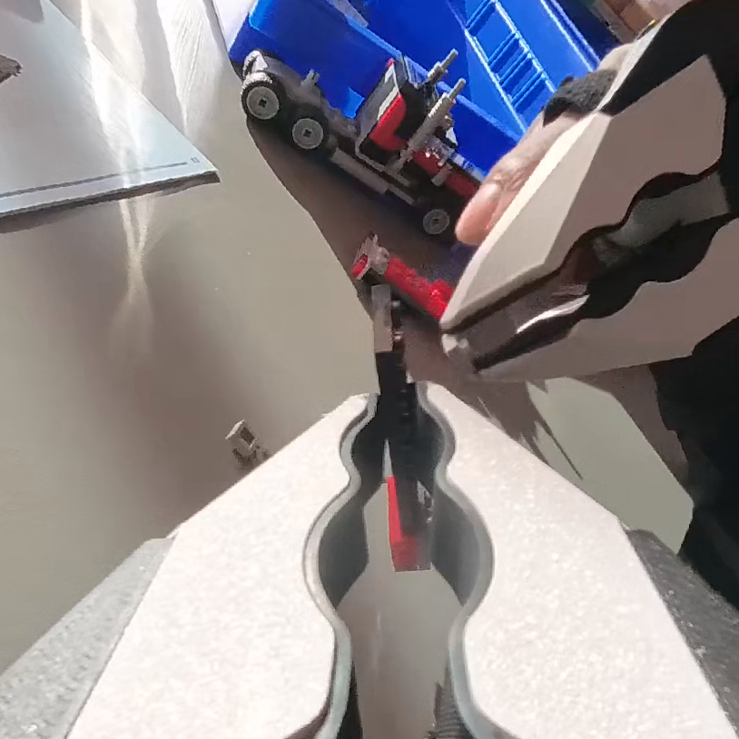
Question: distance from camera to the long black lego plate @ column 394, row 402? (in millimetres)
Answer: 134 mm

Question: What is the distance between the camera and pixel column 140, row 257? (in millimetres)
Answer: 248 mm

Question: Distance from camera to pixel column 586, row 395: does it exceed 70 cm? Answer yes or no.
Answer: no

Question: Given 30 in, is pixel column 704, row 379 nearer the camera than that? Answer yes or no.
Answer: yes

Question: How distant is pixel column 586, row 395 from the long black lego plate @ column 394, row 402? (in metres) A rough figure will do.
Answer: 0.31 m

